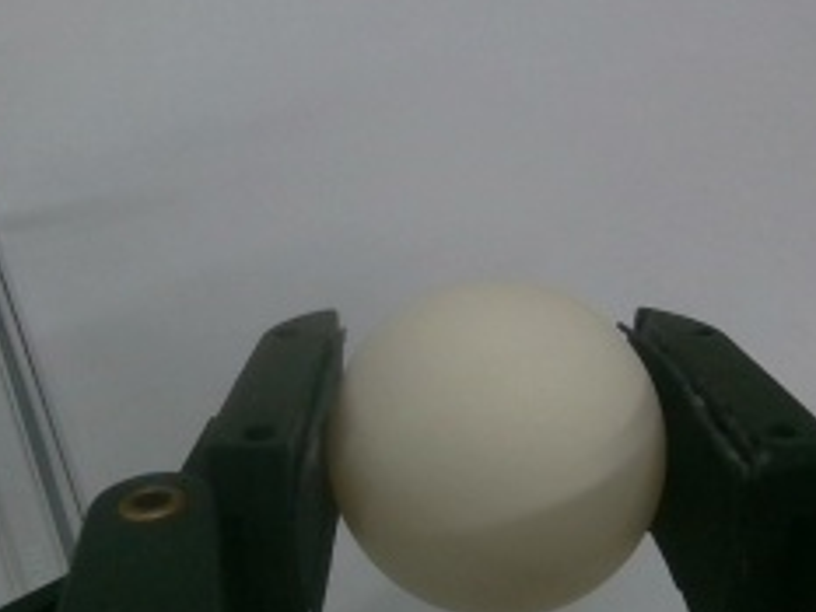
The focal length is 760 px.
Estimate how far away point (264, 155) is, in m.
0.229
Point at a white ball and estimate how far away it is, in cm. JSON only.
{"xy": [499, 431], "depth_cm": 6.7}
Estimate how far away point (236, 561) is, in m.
0.075
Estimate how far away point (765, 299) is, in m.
0.243
